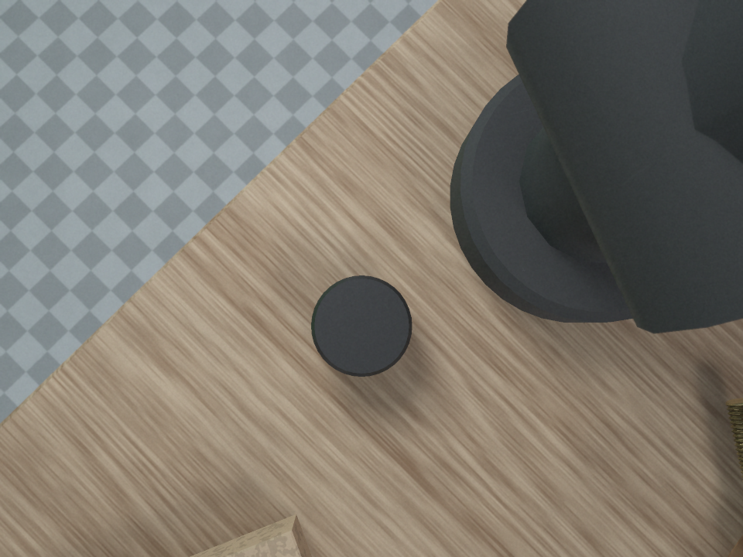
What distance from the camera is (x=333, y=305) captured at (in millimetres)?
253

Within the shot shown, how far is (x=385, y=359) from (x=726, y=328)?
15.7 centimetres

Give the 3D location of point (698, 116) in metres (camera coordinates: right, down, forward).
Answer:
(0.069, -0.034, 0.134)

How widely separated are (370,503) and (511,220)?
0.134 metres

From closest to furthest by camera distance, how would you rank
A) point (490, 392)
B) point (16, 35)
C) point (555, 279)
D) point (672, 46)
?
point (672, 46), point (555, 279), point (490, 392), point (16, 35)

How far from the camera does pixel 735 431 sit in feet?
0.878

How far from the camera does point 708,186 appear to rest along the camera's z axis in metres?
0.138

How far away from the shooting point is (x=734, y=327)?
0.929 ft

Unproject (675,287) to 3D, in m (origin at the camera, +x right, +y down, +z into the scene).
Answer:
(0.072, 0.002, 0.150)

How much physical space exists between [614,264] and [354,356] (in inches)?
4.44

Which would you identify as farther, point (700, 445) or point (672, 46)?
point (700, 445)

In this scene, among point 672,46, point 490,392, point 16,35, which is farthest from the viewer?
point 16,35

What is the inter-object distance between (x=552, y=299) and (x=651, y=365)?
7.1cm

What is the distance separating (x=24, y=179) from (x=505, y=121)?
2.762ft

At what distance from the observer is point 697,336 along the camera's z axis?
0.282 m

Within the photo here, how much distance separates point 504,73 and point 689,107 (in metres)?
0.163

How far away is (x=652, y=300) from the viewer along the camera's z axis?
159 millimetres

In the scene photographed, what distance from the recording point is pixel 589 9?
0.476 feet

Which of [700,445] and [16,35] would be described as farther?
[16,35]

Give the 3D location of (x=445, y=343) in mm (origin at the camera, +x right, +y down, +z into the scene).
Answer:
(32, 29, 278)

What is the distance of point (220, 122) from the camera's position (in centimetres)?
90.7

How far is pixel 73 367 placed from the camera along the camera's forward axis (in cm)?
27.2
